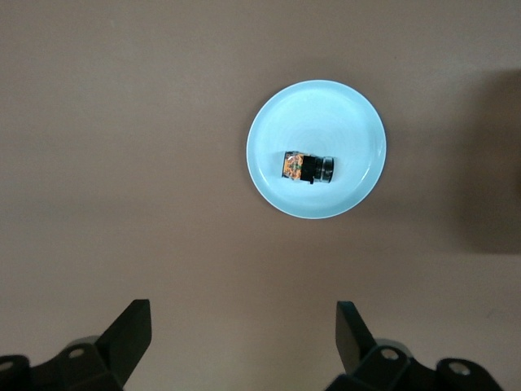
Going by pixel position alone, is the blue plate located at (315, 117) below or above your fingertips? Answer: above
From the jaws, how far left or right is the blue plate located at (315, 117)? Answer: right by 8.0 cm
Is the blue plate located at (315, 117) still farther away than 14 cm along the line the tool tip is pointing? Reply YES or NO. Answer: YES
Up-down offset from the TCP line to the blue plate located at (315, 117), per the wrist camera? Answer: up by 14.8 cm
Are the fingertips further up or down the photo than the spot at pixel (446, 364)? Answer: up
